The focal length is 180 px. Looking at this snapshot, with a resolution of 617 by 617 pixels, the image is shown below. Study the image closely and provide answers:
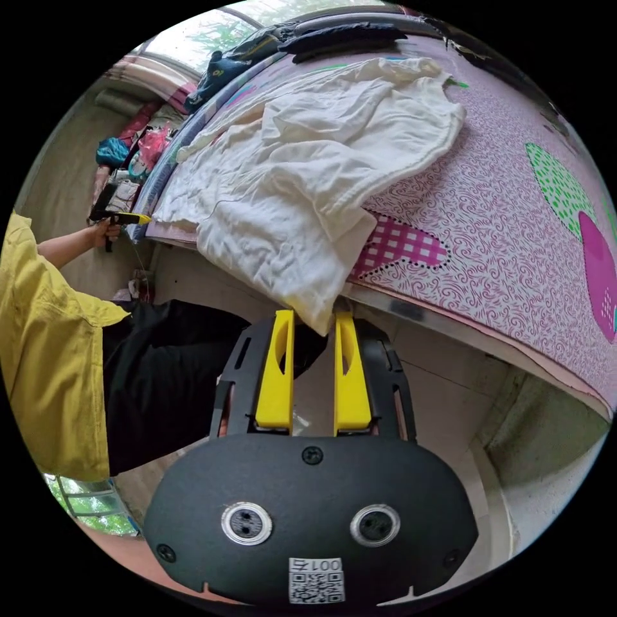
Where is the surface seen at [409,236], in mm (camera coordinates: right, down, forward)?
(98, -79, 156)

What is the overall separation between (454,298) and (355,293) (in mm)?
99

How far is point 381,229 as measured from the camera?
0.169 m

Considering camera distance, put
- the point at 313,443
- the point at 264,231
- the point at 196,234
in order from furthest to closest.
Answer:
1. the point at 196,234
2. the point at 264,231
3. the point at 313,443

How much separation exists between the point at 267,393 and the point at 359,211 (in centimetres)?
16.1

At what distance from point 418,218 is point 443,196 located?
1.76 inches

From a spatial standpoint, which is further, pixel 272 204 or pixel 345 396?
pixel 272 204

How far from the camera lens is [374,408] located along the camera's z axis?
0.206ft

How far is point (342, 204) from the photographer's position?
0.143 m

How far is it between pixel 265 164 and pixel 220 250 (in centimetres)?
16.3

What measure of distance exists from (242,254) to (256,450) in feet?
0.790

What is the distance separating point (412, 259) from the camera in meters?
0.154

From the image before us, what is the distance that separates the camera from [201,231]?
0.960 ft

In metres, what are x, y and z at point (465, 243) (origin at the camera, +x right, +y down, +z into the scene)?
(0.151, -0.070, 0.129)

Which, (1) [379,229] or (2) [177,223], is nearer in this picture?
(1) [379,229]

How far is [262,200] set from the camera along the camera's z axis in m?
0.224

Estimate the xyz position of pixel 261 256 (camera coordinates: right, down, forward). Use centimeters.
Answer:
(-6.2, -7.5, 21.8)

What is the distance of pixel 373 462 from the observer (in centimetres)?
4.1

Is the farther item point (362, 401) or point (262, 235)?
point (262, 235)

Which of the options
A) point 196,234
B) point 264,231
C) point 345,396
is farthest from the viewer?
point 196,234

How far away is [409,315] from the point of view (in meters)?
0.157

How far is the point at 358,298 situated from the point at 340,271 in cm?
3.5

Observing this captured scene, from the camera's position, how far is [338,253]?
0.563 ft
